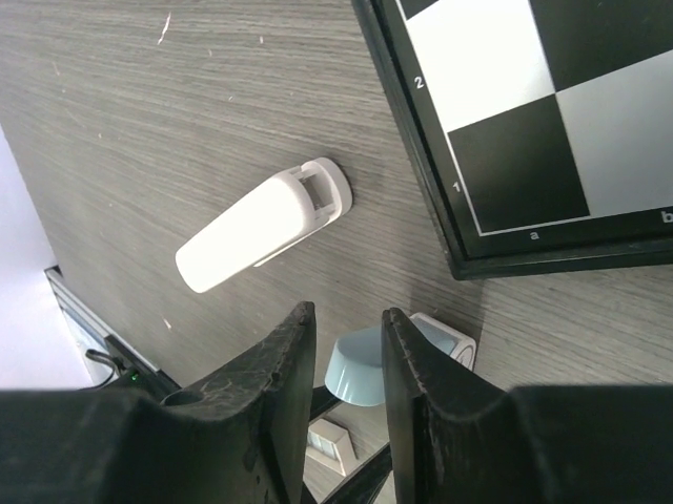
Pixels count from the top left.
Is it the point at 610,356 or the point at 73,384 that's farther from the camera? Tell me briefly.
Answer: The point at 73,384 lies farther out.
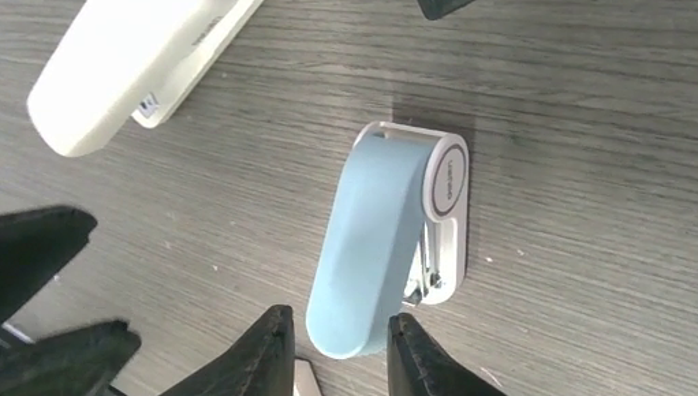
Is it the point at 381,7 or the point at 165,157 that's farther from the camera? Tell me briefly.
Answer: The point at 165,157 lies farther out.
